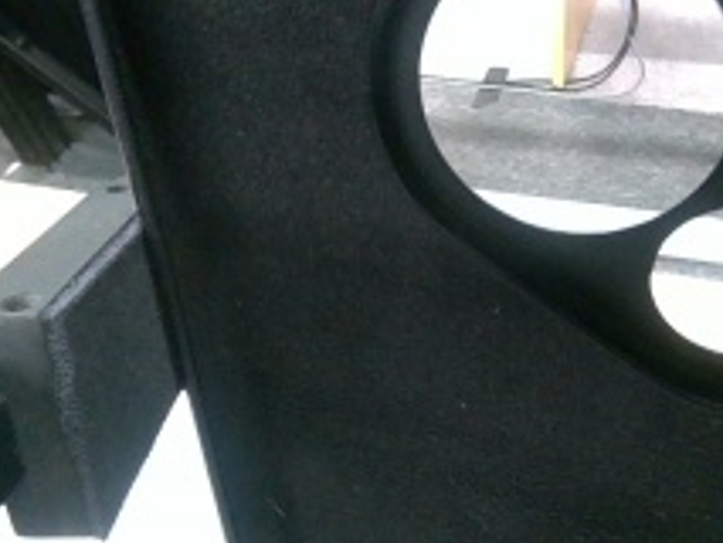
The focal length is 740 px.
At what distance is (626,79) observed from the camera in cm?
142.1

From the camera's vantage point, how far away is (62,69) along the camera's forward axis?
4.685 feet

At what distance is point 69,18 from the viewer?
1342mm

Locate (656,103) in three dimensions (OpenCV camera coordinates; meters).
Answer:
(0.571, -0.324, 1.357)

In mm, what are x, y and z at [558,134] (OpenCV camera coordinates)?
(374, -260, 1357)

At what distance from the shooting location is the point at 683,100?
4.418 feet

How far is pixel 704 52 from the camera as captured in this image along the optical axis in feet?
4.680

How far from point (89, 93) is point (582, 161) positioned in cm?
93.6

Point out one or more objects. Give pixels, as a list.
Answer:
- upright black phone case [534,324]

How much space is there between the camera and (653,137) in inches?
50.99

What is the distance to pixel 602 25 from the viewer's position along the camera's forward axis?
1.560 meters

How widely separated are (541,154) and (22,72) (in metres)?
0.987

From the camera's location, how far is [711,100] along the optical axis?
1.331m
